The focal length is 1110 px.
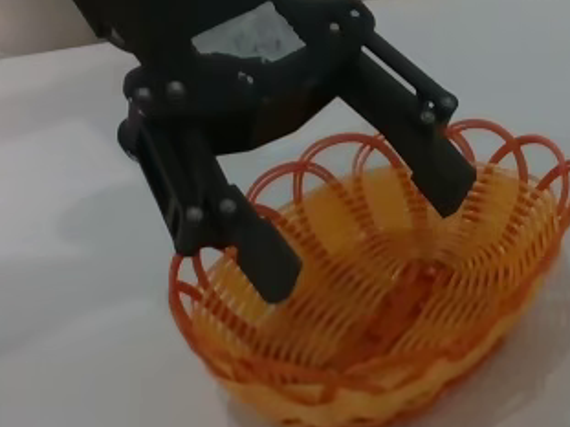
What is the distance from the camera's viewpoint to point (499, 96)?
578 mm

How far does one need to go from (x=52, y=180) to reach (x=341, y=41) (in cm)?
24.6

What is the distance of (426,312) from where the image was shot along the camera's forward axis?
0.410 metres

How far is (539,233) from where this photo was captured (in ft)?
1.318

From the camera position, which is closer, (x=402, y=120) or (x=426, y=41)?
(x=402, y=120)

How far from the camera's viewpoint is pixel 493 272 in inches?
16.16

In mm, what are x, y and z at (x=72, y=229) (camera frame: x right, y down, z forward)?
(-95, 8, 502)

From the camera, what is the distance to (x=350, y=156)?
537 mm

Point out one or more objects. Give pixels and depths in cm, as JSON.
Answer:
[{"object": "basket", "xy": [508, 239], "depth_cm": 41.4}]

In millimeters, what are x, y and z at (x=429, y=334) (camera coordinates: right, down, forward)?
(52, 44, 397)

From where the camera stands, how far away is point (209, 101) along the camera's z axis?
0.321 metres

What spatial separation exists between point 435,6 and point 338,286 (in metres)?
0.331

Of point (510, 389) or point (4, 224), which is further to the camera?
point (4, 224)

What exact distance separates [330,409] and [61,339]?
13.0cm

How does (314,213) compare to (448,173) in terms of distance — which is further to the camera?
(314,213)

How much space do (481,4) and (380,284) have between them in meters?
0.330

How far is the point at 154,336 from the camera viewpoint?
42.1 cm

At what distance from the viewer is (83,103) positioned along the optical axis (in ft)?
2.071
